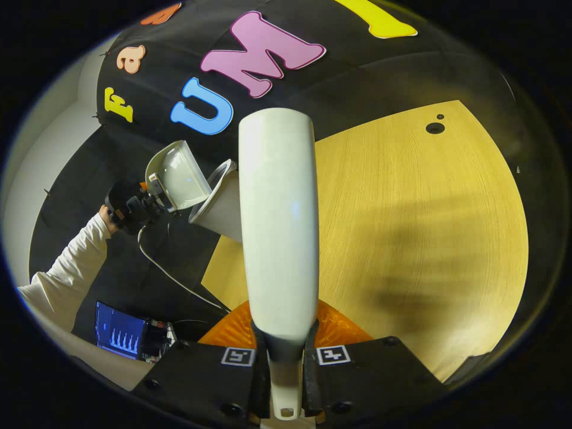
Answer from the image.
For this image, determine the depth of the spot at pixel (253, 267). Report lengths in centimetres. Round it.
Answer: 8
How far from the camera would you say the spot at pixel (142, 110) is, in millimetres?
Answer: 636
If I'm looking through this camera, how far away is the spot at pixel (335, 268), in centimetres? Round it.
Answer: 38
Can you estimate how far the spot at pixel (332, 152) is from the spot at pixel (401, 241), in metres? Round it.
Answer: 0.43
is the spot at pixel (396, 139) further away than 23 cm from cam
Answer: Yes.
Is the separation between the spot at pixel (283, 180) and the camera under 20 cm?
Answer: Yes.
